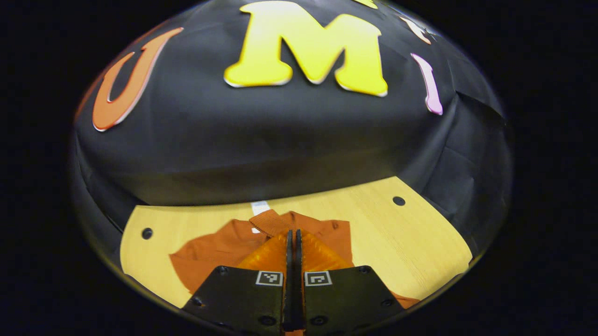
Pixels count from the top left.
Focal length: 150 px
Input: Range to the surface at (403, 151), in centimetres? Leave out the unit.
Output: 39.6
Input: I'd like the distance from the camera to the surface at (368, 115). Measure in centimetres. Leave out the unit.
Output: 28.1
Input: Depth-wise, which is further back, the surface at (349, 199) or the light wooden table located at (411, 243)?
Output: surface at (349, 199)
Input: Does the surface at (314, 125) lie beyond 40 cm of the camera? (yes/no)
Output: No
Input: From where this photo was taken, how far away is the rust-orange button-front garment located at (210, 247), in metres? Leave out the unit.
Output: 0.252
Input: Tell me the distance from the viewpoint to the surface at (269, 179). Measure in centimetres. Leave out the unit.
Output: 32.8
